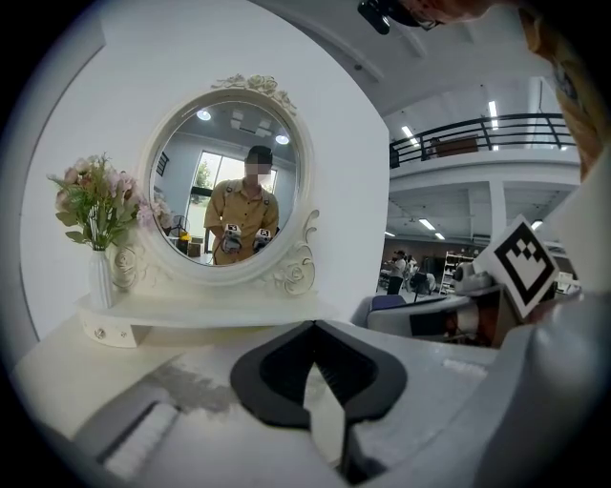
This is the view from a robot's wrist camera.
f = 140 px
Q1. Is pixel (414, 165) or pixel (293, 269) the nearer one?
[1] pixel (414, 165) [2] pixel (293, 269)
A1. 2

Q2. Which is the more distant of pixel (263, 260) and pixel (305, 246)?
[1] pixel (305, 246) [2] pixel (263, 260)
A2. 1

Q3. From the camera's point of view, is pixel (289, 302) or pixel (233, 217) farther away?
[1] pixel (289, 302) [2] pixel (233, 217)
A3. 1

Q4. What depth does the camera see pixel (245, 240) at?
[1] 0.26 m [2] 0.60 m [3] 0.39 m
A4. 3

